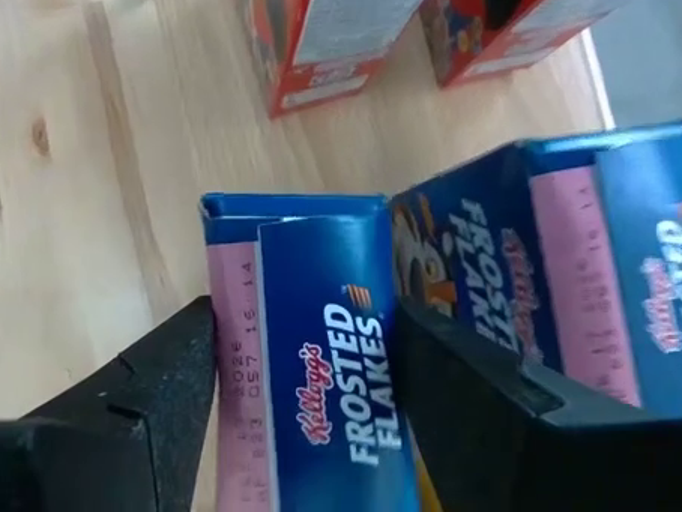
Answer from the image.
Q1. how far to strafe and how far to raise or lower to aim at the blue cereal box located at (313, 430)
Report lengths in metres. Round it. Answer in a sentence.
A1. Adjust 0.00 meters left and 0.01 meters down.

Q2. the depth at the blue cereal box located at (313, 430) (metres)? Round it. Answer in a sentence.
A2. That's 0.09 meters.

